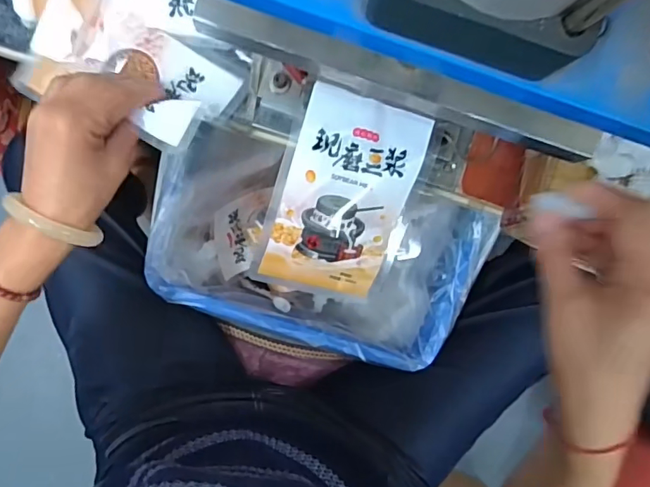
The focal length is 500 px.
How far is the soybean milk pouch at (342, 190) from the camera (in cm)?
38.6
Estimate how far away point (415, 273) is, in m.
0.575
